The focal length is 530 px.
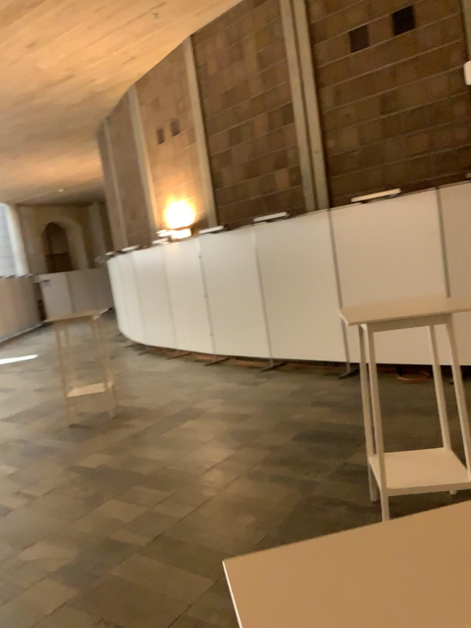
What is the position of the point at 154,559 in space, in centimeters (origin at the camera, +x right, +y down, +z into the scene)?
(-43, 136, 283)

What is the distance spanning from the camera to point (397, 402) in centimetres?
477

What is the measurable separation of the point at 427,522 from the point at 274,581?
234 millimetres

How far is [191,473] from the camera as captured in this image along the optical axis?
12.8 feet

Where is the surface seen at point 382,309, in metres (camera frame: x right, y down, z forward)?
(0.79, 0.01, 2.82)

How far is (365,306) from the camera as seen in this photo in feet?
9.39

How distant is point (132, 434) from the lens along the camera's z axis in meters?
4.94

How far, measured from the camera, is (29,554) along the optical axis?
10.1ft

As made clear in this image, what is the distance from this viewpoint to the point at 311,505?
125 inches

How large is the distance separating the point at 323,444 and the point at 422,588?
142 inches

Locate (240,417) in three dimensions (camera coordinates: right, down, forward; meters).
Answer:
(0.06, 1.04, 4.98)

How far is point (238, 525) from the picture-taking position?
10.2 feet

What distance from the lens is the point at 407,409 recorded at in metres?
4.52

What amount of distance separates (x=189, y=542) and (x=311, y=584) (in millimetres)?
2562

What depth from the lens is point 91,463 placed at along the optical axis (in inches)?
172

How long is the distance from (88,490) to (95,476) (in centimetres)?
25
